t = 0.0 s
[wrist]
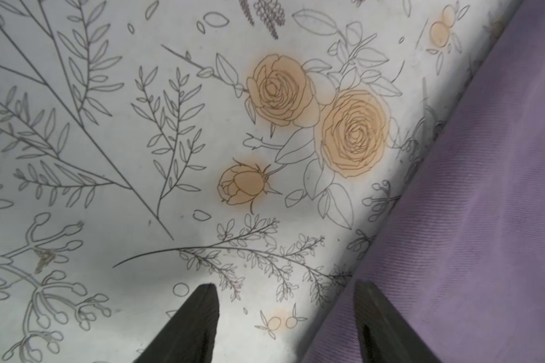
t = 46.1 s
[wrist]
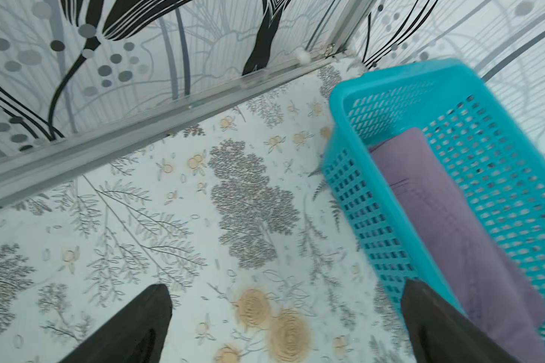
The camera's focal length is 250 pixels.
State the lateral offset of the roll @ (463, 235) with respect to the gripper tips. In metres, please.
Right by 0.164 m

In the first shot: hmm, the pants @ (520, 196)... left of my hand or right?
Right

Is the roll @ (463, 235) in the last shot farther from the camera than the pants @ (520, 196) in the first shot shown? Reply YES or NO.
YES

